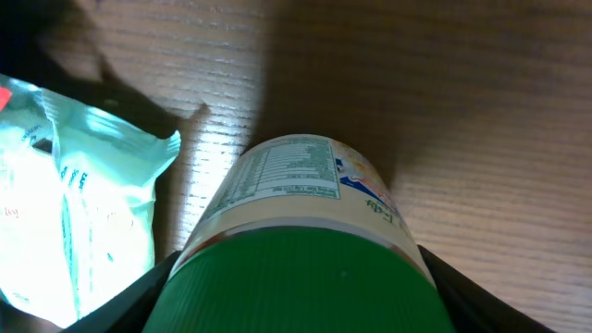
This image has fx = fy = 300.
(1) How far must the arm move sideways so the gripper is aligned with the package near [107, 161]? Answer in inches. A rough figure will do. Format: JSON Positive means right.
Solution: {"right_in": -2}
